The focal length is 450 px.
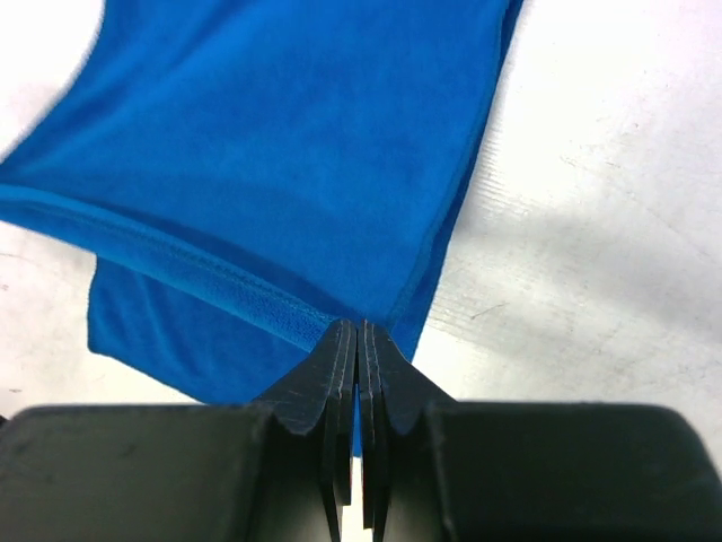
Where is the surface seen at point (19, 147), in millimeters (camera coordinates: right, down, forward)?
(-264, -95, 342)

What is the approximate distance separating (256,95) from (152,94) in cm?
8.2

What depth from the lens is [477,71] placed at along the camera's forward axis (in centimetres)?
26.5

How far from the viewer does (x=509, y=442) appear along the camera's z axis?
0.03m

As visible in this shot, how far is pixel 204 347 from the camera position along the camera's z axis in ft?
1.19

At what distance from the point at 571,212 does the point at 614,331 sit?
7.4 cm

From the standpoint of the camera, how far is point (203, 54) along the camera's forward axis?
0.31 m

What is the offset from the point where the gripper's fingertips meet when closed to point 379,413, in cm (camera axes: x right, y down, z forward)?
(0.7, 0.6, -7.2)

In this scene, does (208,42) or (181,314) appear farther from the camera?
(181,314)

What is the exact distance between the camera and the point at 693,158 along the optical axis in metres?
0.24

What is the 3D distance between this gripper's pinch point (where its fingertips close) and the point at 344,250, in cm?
14.9

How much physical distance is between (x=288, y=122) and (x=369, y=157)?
62 mm

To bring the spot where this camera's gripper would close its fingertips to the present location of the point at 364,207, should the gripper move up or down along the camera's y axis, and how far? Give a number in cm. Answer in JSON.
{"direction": "up", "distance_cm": 5.9}

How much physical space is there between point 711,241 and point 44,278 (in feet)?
1.71

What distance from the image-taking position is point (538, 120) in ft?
0.86

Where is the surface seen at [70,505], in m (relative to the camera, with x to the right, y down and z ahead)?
(-0.019, 0.016, 0.029)

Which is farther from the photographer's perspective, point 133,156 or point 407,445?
point 133,156

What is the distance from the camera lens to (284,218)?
0.30m

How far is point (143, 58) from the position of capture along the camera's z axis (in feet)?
1.06

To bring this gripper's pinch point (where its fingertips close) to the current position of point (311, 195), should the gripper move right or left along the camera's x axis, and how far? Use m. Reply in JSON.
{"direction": "left", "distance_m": 0.028}

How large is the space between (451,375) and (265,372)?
143mm

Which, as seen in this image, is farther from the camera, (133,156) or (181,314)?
(181,314)

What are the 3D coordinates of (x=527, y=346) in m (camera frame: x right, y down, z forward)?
(0.106, 0.048, 0.277)

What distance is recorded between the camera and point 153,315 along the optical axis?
1.226 feet

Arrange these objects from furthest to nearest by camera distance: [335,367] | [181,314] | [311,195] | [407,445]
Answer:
[181,314] > [311,195] > [335,367] > [407,445]

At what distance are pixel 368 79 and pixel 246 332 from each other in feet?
0.68

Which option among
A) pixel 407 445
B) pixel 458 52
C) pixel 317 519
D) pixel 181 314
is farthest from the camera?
pixel 181 314
